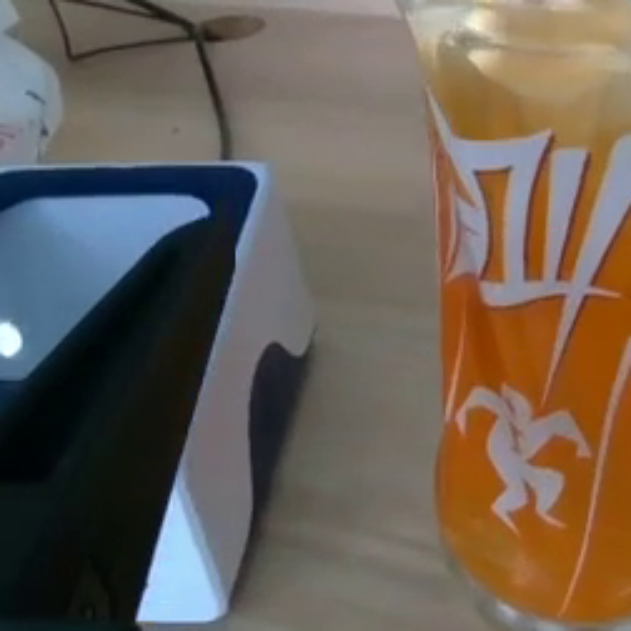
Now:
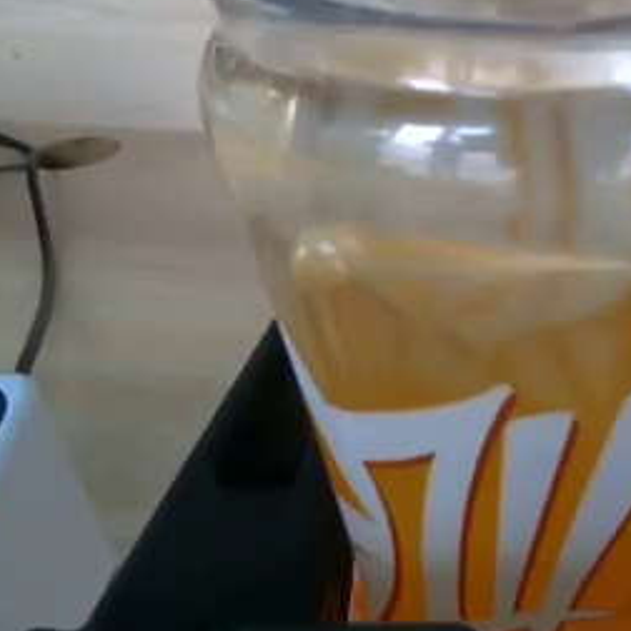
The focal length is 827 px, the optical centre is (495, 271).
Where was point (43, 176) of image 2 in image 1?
[207, 46]
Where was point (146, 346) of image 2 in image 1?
[310, 182]
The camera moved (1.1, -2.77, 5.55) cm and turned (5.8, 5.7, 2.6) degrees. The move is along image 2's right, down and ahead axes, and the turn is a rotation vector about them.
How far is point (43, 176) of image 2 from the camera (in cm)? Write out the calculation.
Match in image 1: (207, 46)
Lens distortion: small
Corrected for the turn = (207, 46) rotated by (-5.8, -5.7, -2.6) degrees = (110, 142)
Shift in x = 110 − 43 = 67 px
Pixels from centre = 110 − 495 = -385 px
Depth = (focal length × move right − pixels from centre × move ahead) ÷ shift = (827 × 1.1 − (-385) × 5.55) ÷ 67 = (909.7 − (-2136.75)) ÷ 67 = 3046.45 ÷ 67 = 45.5 cm
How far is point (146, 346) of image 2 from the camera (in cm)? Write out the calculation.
Match in image 1: (310, 182)
Lens distortion: small
Corrected for the turn = (310, 182) rotated by (-5.8, -5.7, -2.6) degrees = (220, 275)
Shift in x = 220 − 146 = 74 px
Pixels from centre = 220 − 495 = -275 px
Depth = (focal length × move right − pixels from centre × move ahead) ÷ shift = (827 × 1.1 − (-275) × 5.55) ÷ 74 = (909.7 − (-1526.25)) ÷ 74 = 2435.95 ÷ 74 = 32.9 cm
